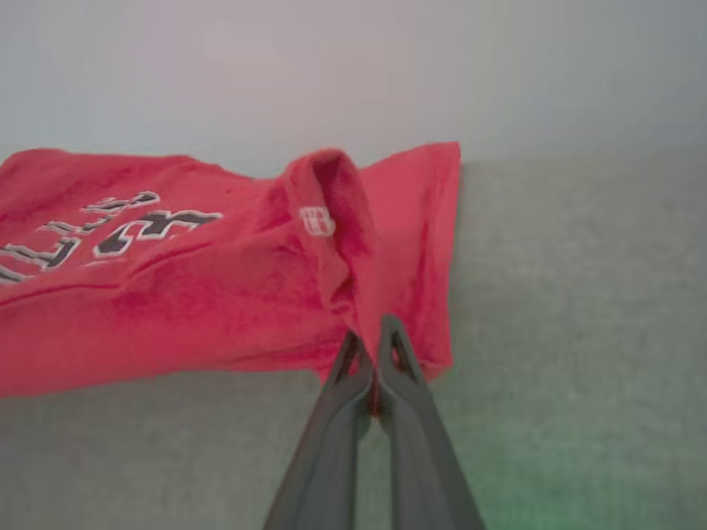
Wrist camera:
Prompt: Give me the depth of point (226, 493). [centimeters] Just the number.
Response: 13.4

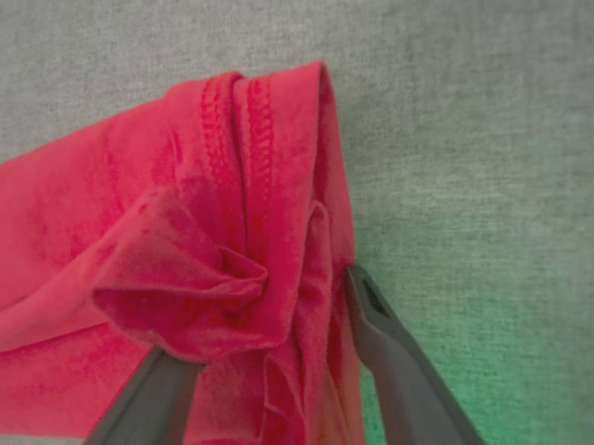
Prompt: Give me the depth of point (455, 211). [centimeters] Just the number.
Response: 8.7

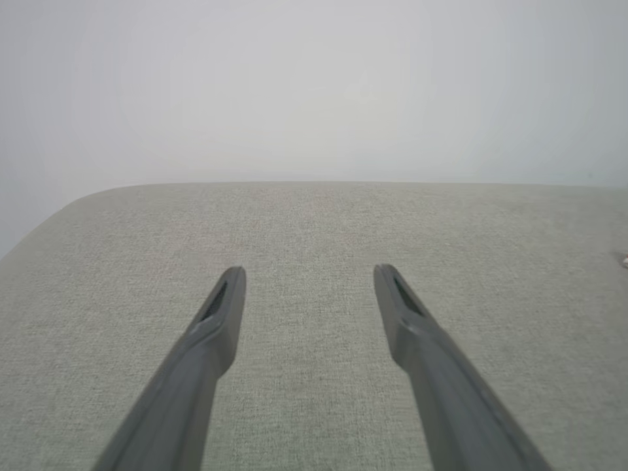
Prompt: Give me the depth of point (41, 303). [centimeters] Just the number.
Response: 26.4

